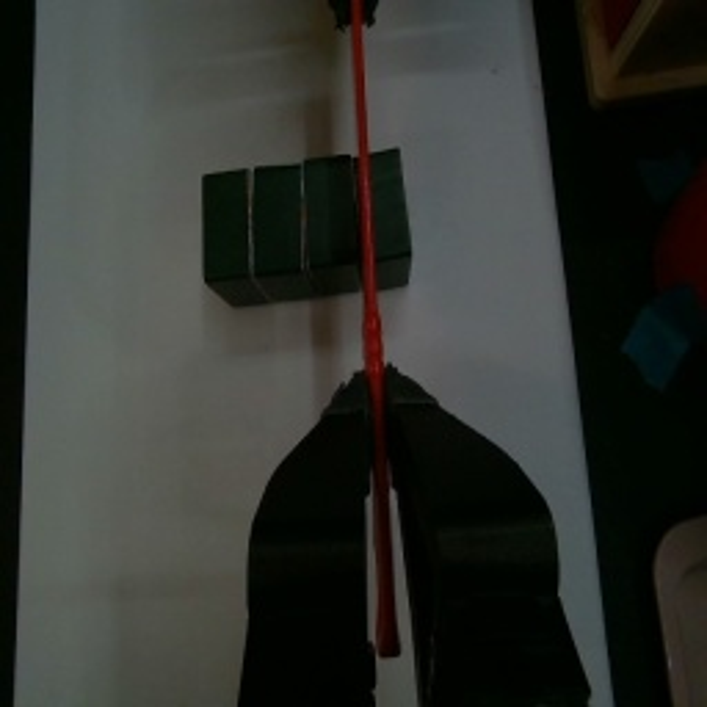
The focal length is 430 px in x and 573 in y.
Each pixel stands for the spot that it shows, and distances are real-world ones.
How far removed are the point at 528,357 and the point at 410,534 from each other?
0.385ft

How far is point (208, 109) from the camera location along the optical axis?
22.4 centimetres

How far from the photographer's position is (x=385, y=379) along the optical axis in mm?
125

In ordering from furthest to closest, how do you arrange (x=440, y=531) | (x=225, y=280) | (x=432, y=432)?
1. (x=225, y=280)
2. (x=432, y=432)
3. (x=440, y=531)

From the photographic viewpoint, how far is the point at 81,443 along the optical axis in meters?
0.209

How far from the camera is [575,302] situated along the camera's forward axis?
0.658 ft

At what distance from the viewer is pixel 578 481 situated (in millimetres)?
195

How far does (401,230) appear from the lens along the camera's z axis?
0.178 metres

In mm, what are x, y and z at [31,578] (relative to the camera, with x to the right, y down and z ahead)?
(-154, 80, 203)

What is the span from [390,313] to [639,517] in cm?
13.0

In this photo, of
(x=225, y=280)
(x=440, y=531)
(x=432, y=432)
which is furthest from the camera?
(x=225, y=280)

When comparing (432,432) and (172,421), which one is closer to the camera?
(432,432)

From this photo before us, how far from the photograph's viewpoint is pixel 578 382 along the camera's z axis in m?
0.198

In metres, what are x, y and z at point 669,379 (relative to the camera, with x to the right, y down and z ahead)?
(0.141, 0.009, 0.193)

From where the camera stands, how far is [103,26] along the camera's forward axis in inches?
9.12

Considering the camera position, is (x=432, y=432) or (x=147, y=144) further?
(x=147, y=144)

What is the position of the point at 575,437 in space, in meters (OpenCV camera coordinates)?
(0.101, 0.029, 0.197)

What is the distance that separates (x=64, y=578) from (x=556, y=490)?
23.2cm

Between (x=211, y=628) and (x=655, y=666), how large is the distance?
194 mm

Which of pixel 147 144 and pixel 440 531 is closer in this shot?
pixel 440 531

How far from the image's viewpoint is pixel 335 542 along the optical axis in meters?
0.072

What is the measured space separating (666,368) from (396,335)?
0.122 meters

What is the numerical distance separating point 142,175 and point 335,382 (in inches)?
5.11
